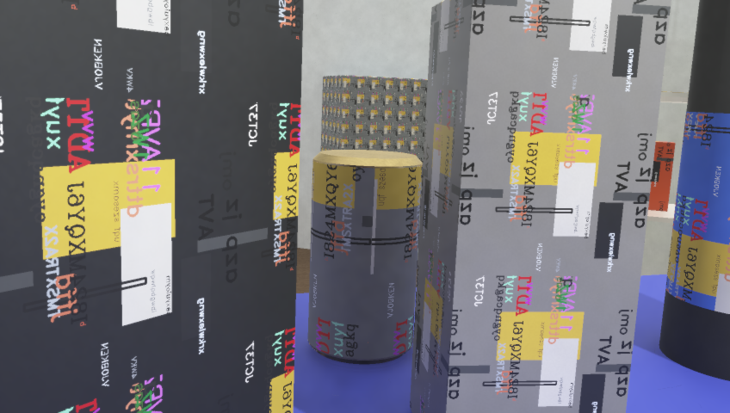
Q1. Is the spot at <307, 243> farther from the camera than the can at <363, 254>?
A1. Yes

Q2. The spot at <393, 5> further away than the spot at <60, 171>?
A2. Yes

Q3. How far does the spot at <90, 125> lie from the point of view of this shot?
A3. 0.21 m

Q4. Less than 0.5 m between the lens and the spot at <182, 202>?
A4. Yes

